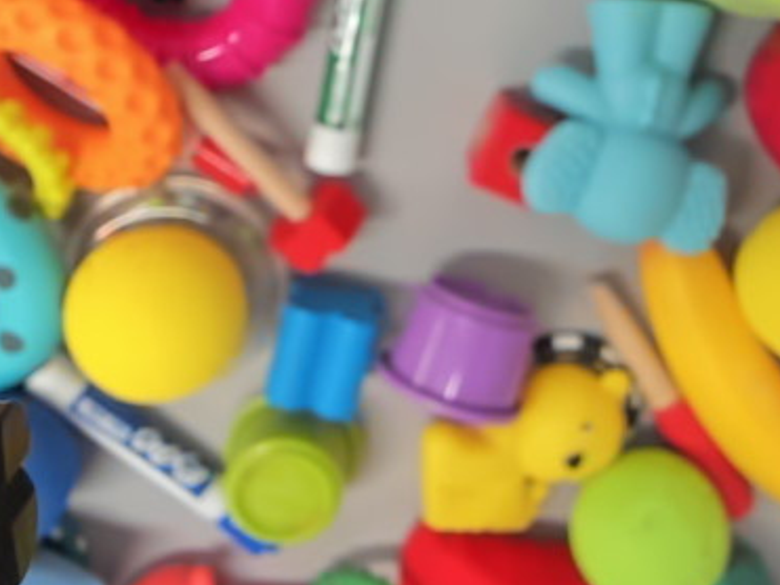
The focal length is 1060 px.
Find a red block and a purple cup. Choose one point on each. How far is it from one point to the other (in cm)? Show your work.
Red block: pixel (505, 146), depth ≈ 37.9 cm
Purple cup: pixel (463, 346), depth ≈ 38.6 cm
Offset across the image ≈ 7.4 cm
Depth offset = 38.6 − 37.9 = 0.7 cm
Straight-line distance = √(offset across the image² + depth offset²) = √(7.4² + 0.7²) = 7.4 cm
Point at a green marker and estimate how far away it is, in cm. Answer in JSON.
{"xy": [356, 7], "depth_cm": 37.7}
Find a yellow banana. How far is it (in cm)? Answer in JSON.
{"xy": [736, 384], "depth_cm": 40.1}
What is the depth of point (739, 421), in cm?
40.6
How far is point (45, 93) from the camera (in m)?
0.401
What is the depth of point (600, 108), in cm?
37.1
